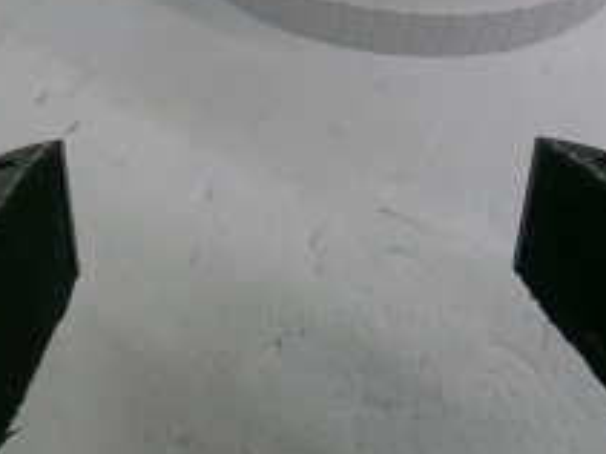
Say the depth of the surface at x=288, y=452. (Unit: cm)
12.1
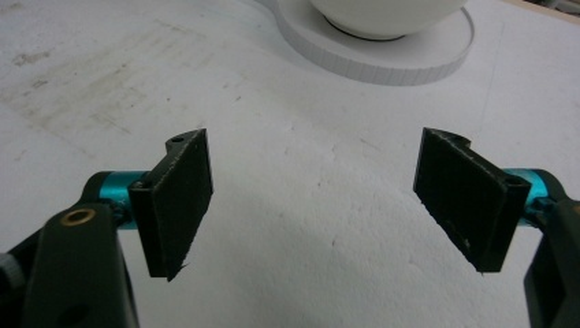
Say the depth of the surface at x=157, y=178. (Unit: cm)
7.6
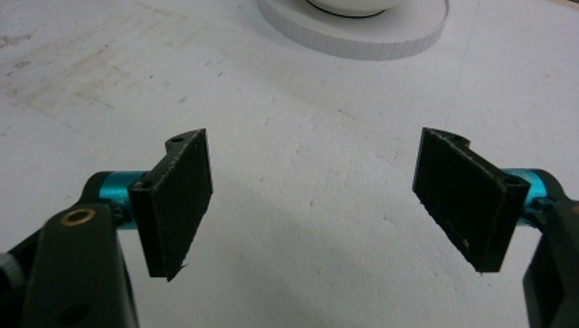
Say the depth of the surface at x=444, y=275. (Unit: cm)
13.4
